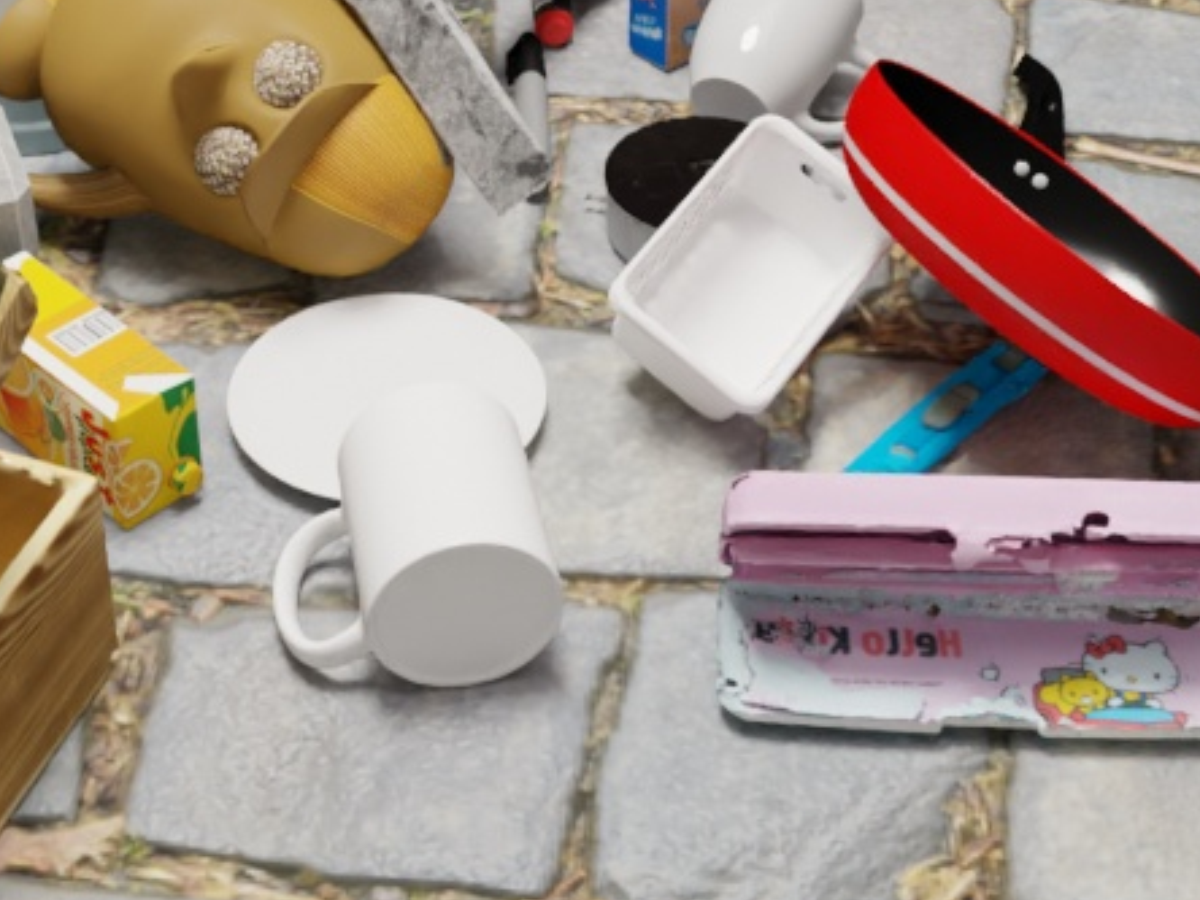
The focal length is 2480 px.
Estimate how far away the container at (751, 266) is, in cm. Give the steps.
Edges: (842, 159), (659, 382)
True size across the line of sight ~ 12.4 cm
Size in the image = sqrt((842 - 659)**2 + (382 - 159)**2) = 288 px
Depth = focal length * true size / size in the image = 2480 * 12.4 / 288 = 106.8 cm
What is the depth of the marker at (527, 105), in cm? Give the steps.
Edges: (527, 32), (547, 186)
True size across the line of sight ~ 7.7 cm
Size in the image = sqrt((547 - 527)**2 + (186 - 32)**2) = 155 px
Depth = focal length * true size / size in the image = 2480 * 7.7 / 155 = 123.2 cm
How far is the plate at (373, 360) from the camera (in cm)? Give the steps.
Edges: (230, 432), (531, 350)
True size across the line of sight ~ 13.3 cm
Size in the image = sqrt((531 - 230)**2 + (432 - 350)**2) = 312 px
Depth = focal length * true size / size in the image = 2480 * 13.3 / 312 = 105.7 cm
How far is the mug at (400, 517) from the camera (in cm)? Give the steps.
Edges: (425, 382), (425, 688)
True size across the line of sight ~ 11.7 cm
Size in the image = 688 - 382 = 306 px
Depth = focal length * true size / size in the image = 2480 * 11.7 / 306 = 94.8 cm
